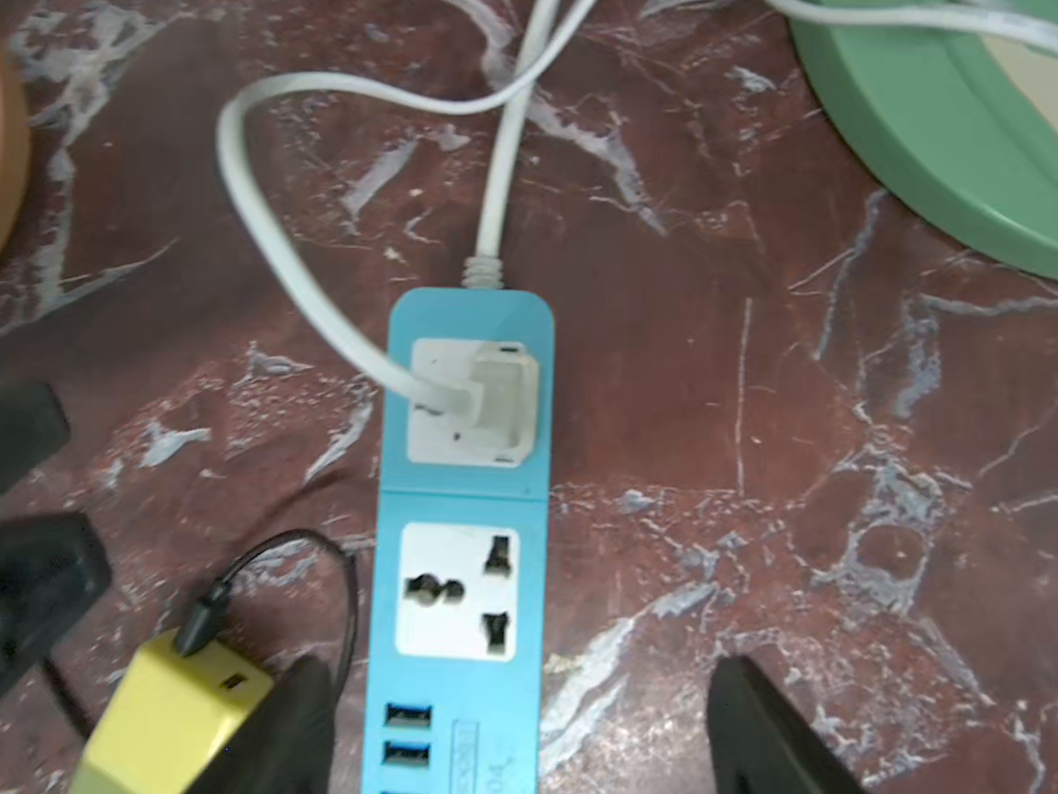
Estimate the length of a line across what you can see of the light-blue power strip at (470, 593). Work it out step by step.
Real size ≈ 4.8 cm
Endpoints: (374, 589), (543, 596)
Size in the image = √((543 − 374)² + (596 − 589)²) = 169 px
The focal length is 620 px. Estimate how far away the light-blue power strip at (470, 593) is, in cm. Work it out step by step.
Depth = focal length × real size / size in the image = 620 × 4.8 / 169 = 17.6 cm
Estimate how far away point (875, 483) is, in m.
0.200
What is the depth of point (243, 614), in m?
0.209
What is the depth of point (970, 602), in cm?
19.5
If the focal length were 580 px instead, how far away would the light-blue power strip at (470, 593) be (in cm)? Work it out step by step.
Depth = focal length × real size / size in the image = 580 × 4.8 / 169 = 16.5 cm
